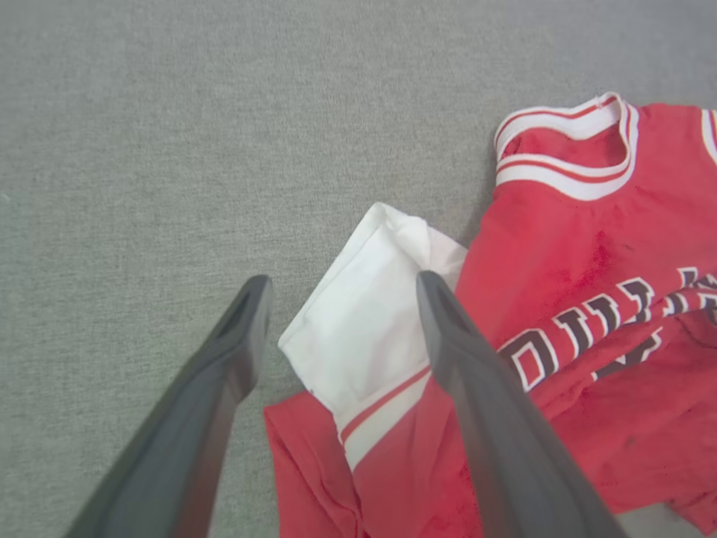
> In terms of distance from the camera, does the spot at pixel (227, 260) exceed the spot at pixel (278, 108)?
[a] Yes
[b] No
b
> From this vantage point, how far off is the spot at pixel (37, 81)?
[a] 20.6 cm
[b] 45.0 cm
a
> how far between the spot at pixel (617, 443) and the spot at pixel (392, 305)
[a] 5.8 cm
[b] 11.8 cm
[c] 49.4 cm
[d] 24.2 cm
b
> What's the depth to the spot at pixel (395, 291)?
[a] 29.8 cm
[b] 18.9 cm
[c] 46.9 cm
b
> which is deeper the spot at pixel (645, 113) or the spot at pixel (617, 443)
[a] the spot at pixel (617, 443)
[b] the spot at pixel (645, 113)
b
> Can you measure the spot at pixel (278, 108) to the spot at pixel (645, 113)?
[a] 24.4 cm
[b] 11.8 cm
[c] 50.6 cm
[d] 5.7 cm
a
